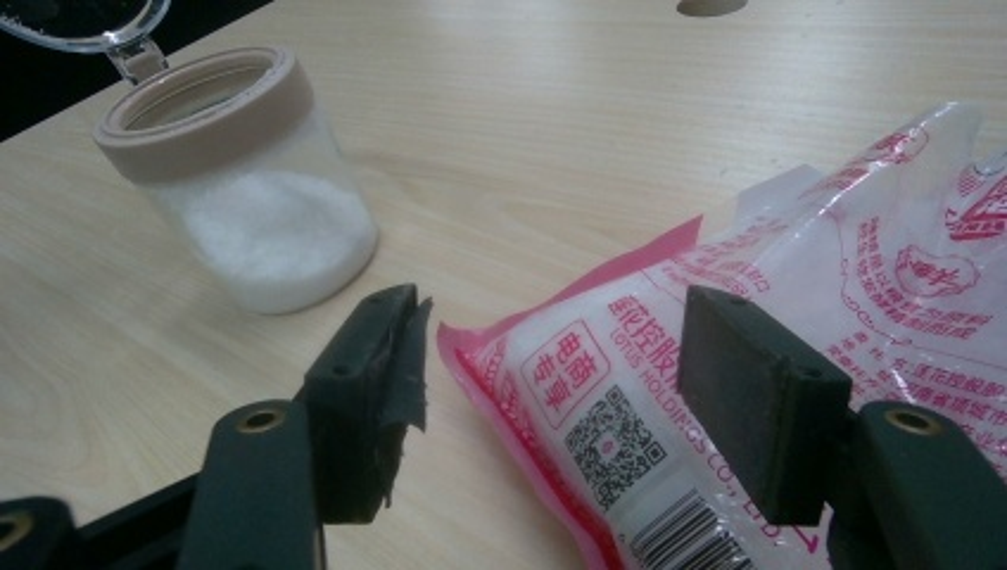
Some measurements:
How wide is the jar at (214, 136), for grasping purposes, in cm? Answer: My estimate is 7.2 centimeters.
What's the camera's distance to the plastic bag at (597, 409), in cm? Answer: Somewhere near 12.5 centimeters.
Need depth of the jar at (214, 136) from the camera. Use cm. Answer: Its depth is about 17.5 centimeters.
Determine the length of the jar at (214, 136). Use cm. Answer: Roughly 11.6 centimeters.
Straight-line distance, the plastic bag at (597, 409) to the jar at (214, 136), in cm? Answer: Estimated: 15.4 centimeters.
